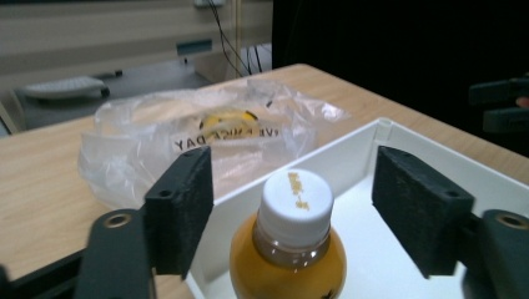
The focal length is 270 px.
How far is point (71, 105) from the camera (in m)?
1.638
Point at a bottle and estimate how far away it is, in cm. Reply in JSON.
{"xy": [287, 252], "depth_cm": 10.5}
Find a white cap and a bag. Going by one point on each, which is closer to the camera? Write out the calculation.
White cap: pixel (288, 223), depth ≈ 9.7 cm
Bag: pixel (257, 121), depth ≈ 42.0 cm
Comparison: 9.7 < 42.0
Closer to the camera: white cap
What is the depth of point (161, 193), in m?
0.071
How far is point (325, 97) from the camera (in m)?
0.572
